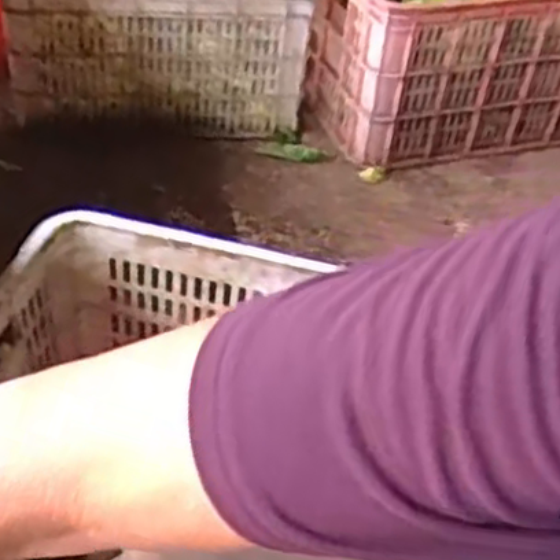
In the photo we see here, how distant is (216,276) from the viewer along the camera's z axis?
0.96 metres

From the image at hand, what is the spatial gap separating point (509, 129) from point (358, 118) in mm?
271

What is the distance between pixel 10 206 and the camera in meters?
1.46

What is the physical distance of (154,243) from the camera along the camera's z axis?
957 millimetres

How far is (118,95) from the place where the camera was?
1.58 meters

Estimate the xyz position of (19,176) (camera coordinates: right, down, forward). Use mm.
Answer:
(-426, -167, 1509)

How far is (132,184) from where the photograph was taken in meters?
1.53

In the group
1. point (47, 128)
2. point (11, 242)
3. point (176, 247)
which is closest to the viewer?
point (176, 247)

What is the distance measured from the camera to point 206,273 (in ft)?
3.16

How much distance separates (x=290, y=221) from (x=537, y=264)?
1.24 metres

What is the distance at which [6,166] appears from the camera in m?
1.52

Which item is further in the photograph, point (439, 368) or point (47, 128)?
point (47, 128)

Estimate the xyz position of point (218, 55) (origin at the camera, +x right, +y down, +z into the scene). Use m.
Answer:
(-0.103, -0.359, 1.560)

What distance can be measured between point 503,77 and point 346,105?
24.9 centimetres

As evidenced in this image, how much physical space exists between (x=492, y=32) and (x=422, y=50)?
0.392ft

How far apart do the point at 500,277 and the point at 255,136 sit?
1401 millimetres

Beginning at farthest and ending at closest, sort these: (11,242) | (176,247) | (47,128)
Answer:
(47,128) → (11,242) → (176,247)

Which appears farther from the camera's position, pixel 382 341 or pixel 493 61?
pixel 493 61

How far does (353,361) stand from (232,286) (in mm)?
709

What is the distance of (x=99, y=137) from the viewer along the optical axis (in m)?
1.57

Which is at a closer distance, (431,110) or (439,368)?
(439,368)

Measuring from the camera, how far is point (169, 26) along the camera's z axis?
1513 mm

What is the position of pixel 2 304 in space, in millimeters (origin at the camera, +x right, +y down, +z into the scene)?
(-264, 23, 858)
